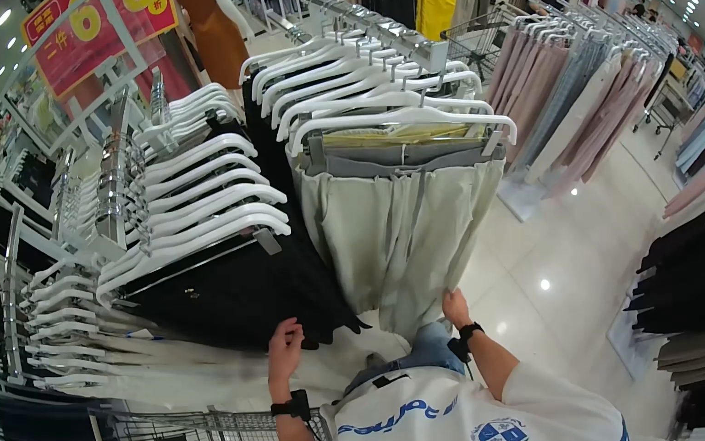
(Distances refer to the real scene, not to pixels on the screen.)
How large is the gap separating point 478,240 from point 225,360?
1.473 meters

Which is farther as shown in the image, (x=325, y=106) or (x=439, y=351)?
(x=439, y=351)

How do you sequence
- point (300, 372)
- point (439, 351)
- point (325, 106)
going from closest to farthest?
point (325, 106) < point (439, 351) < point (300, 372)

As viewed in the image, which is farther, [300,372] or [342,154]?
[300,372]

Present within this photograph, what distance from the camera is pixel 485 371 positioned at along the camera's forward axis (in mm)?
452

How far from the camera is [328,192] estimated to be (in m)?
0.470

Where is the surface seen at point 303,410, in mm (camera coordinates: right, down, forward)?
(-101, 375, 464)

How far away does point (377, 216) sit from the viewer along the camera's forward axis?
0.558 metres

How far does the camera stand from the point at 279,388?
45.5 cm

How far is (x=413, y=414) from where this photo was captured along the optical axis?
0.291m

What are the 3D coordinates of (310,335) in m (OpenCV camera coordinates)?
(-0.151, 0.402, 0.932)

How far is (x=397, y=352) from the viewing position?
1449mm

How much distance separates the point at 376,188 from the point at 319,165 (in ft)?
0.379

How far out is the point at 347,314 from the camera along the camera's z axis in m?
0.933

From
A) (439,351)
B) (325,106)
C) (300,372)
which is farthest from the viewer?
(300,372)

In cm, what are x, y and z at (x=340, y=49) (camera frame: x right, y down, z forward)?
(-2.5, -31.5, 45.3)

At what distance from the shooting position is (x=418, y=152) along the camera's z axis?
0.425m

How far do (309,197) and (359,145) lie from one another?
4.98 inches

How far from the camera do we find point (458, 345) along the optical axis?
1.862 feet

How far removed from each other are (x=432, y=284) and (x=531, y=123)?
1.147m

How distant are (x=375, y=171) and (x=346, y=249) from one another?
0.241m

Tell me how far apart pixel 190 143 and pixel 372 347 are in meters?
1.325
